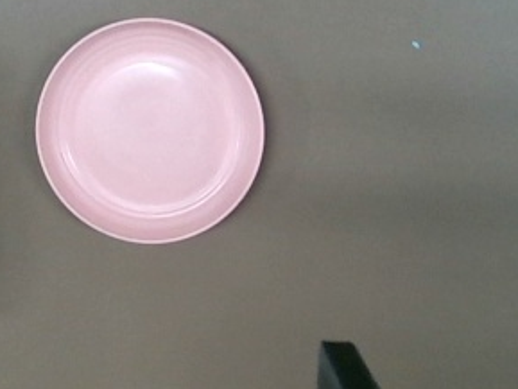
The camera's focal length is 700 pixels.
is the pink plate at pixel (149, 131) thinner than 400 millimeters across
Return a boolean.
True
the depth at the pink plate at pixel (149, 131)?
623 millimeters.
